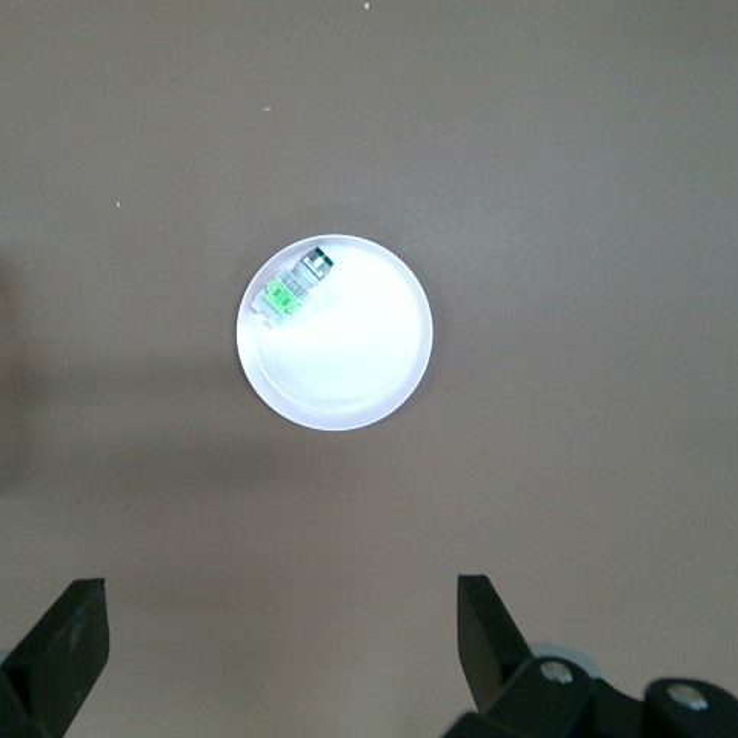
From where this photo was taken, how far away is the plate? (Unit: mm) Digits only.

577

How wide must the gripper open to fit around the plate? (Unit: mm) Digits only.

185

